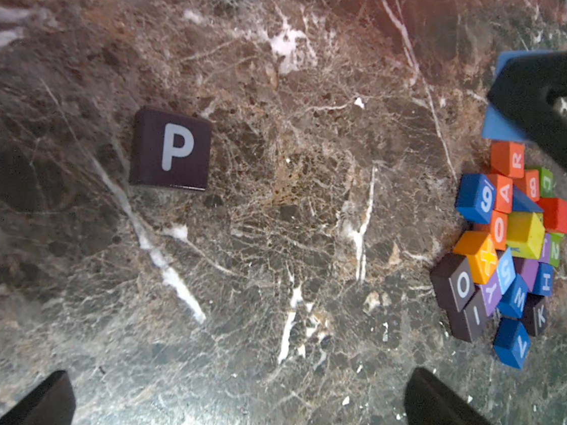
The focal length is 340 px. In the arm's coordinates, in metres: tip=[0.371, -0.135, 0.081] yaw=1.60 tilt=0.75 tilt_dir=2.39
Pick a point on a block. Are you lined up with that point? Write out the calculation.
Block: at (504, 195)
Going straight down, the gripper lands at: (157, 324)
Gap right in the picture ~ 0.304 m
Gap up in the picture ~ 0.056 m
Picture right, in the arm's axes = (cos(yaw), sin(yaw)) = (cos(1.60), sin(1.60)) = (-0.029, 1.000)
Picture up, in the arm's axes = (-sin(yaw), cos(yaw)) = (-1.000, -0.029)
Move = gap right * picture right + gap up * picture up = 0.304 * (-0.029, 1.000) + 0.056 * (-1.000, -0.029) = (-0.065, 0.302) m
Goal = tip + move = (0.371, -0.135) + (-0.065, 0.302) = (0.306, 0.167) m
Length of the move = sqrt((-0.065)**2 + 0.302**2) = 0.309 m
Lined up (within 0.02 m)? 0.309 >= 0.02, so no
